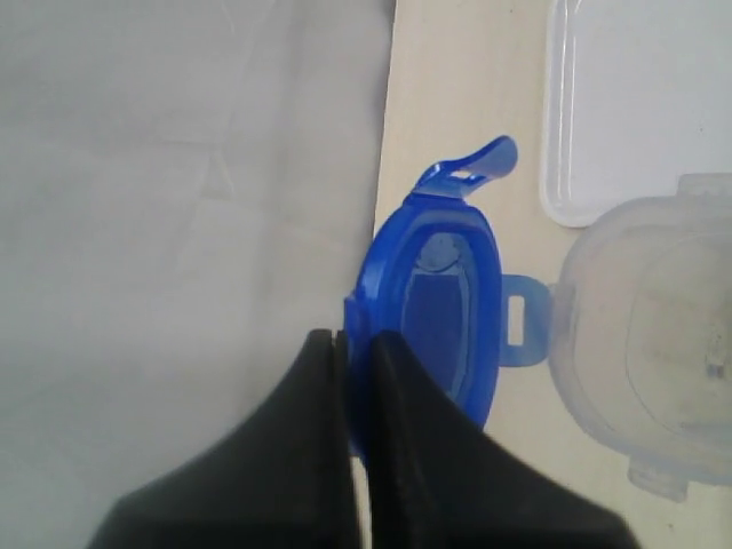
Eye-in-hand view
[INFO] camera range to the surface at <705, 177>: 31.4 centimeters.
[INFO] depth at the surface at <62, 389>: 42.3 centimeters.
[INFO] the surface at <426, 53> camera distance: 56.5 centimeters.
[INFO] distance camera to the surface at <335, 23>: 60.3 centimeters.
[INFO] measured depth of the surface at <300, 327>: 54.2 centimeters.
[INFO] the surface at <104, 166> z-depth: 45.6 centimeters.
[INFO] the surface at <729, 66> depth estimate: 32.1 centimeters.
